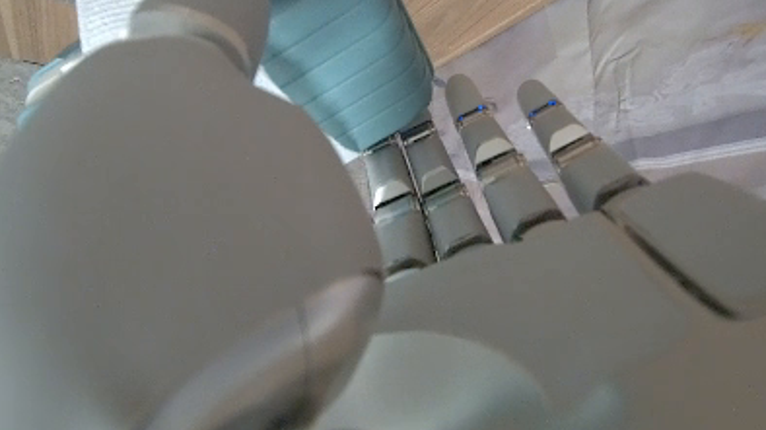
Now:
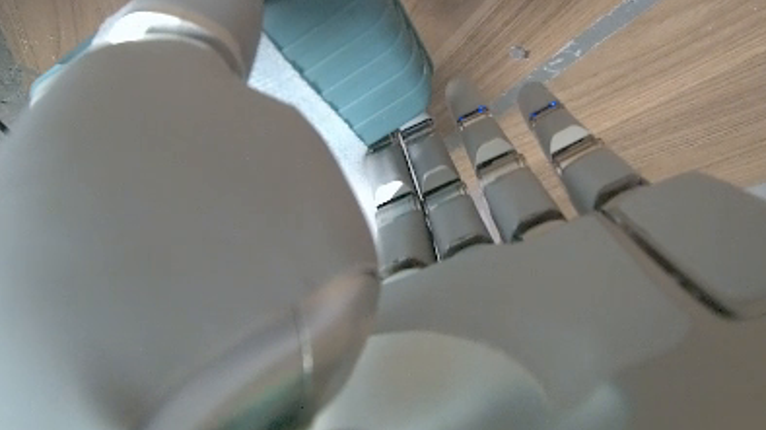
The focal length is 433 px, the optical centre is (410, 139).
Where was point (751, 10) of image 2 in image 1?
out of view
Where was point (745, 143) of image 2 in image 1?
out of view
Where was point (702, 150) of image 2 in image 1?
out of view
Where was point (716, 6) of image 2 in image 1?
out of view
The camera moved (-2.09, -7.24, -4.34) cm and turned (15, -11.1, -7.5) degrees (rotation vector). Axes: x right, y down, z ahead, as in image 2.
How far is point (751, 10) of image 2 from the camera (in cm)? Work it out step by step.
In image 1: out of view, so can't triangulate
Depth by eye ≈ 28.3 cm
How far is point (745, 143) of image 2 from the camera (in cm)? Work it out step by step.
In image 1: out of view, so can't triangulate
Depth by eye ≈ 39.0 cm
